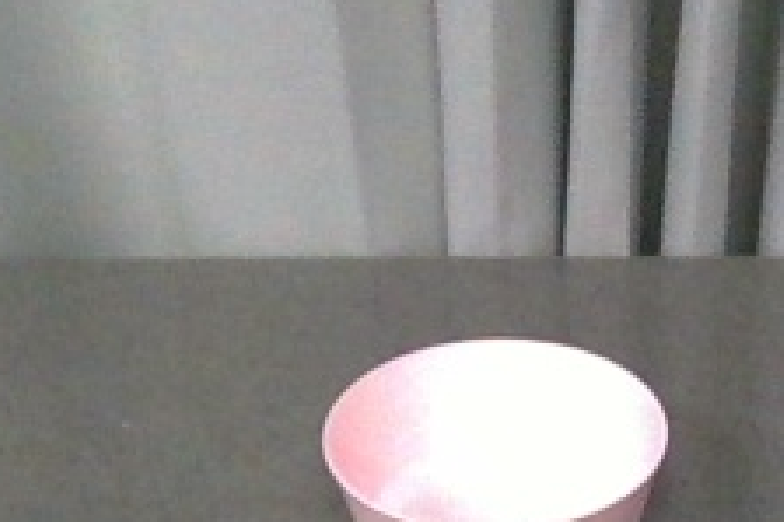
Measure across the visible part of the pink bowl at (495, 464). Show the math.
Actual span ≈ 11.2 cm
Opposite edges: (334, 474), (652, 474)
Span in the image = 652 - 334 = 318 px
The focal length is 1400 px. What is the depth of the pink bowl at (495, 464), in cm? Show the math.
Distance from the camera = focal length · actual span / span in the image = 1400 · 11.2 / 318 = 49.3 cm
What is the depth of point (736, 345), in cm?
63.8
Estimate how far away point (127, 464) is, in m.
0.553
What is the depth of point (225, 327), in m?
0.649
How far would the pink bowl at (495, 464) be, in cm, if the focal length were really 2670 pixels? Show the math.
Distance from the camera = focal length · actual span / span in the image = 2670 · 11.2 / 318 = 94.0 cm
